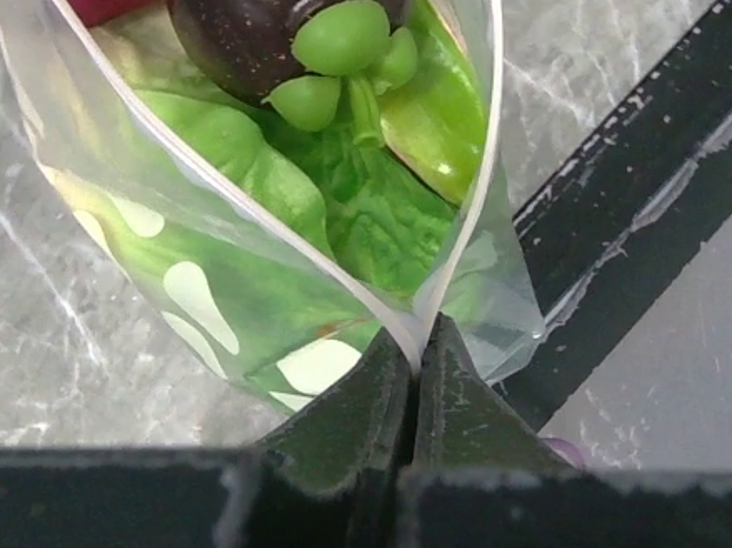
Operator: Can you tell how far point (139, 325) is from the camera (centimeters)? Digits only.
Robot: 41.5
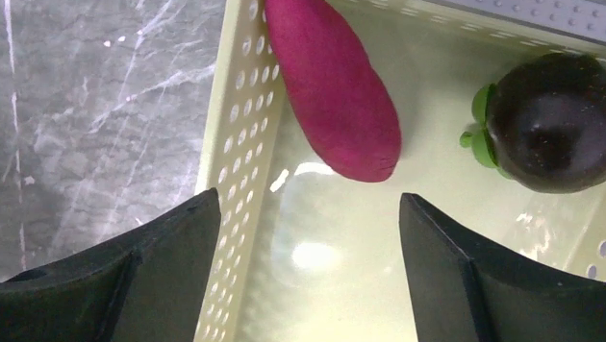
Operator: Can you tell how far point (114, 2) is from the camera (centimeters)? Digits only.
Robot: 25.2
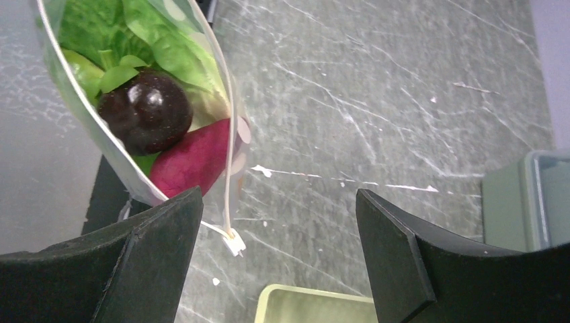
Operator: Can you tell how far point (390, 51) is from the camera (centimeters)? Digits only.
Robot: 57.8
